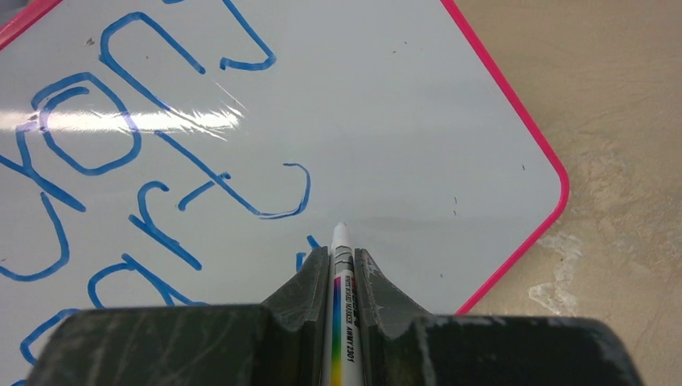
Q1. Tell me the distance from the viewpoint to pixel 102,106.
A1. 0.163 m

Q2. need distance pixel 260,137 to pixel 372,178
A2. 0.064 m

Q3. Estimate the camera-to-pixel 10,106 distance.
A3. 0.155 m

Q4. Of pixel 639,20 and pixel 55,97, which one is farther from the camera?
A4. pixel 639,20

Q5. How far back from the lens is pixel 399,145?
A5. 0.195 m

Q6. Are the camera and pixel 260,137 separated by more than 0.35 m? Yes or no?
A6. no

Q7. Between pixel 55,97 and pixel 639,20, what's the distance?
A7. 0.415 m

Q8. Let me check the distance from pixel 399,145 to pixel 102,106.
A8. 0.149 m

